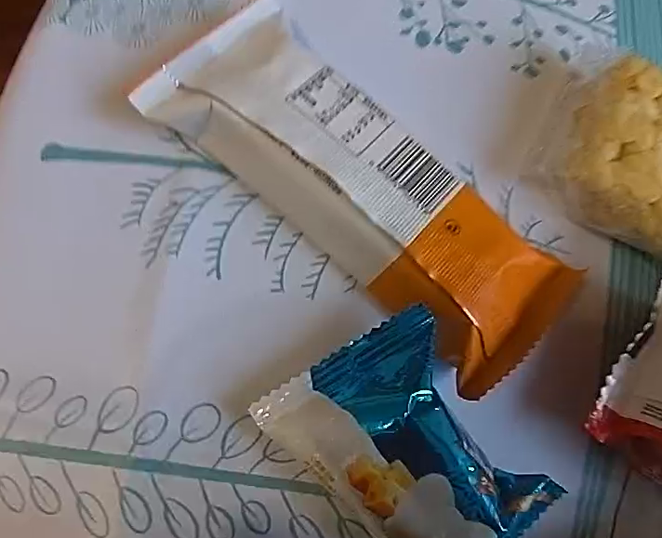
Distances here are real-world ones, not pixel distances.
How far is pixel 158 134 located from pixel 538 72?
0.429 ft

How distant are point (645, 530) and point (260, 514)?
0.13 m

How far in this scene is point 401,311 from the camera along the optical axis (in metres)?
0.15

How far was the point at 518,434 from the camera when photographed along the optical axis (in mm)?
162

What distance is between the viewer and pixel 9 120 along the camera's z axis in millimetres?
157

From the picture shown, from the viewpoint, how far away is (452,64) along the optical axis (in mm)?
185

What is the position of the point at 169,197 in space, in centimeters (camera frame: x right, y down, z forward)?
(-4.5, -2.2, 15.9)

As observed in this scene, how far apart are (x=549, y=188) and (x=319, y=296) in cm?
8.2

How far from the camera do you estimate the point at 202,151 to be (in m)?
0.16

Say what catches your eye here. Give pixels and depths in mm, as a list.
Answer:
- table (40, 342): 145 mm

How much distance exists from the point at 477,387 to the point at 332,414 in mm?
40

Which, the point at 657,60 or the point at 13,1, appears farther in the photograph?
the point at 13,1

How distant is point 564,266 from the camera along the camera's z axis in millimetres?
165

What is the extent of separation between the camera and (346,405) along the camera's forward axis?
0.14 m

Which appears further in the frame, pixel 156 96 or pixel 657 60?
pixel 657 60

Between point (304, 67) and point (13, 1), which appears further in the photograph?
point (13, 1)

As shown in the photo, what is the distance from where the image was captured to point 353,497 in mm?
134

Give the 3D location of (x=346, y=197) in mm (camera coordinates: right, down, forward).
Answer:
(4, -18, 146)
